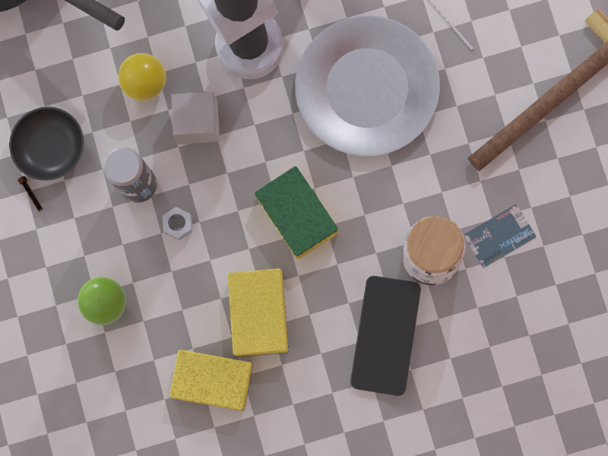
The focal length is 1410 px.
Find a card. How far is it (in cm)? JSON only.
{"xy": [499, 235], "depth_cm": 195.5}
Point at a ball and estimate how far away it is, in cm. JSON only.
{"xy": [142, 77], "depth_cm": 194.8}
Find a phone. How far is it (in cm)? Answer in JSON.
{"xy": [385, 335], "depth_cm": 193.4}
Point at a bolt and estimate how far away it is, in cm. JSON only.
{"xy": [30, 192], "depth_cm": 198.7}
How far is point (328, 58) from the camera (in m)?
1.998
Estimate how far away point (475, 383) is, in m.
1.926
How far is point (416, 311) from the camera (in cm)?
193.7
